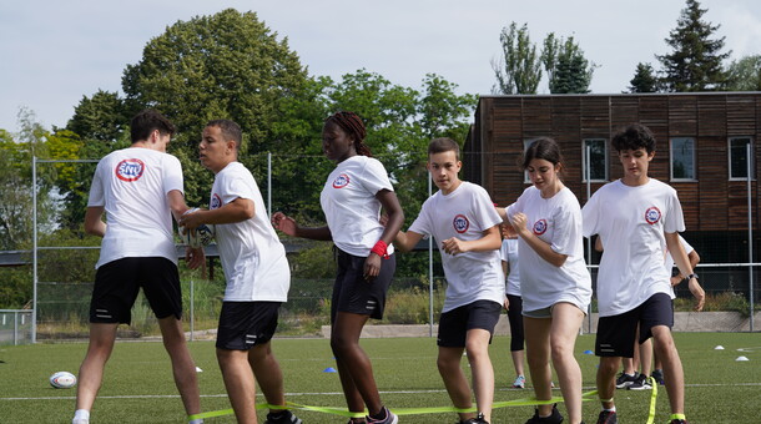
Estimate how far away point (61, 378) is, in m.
10.48
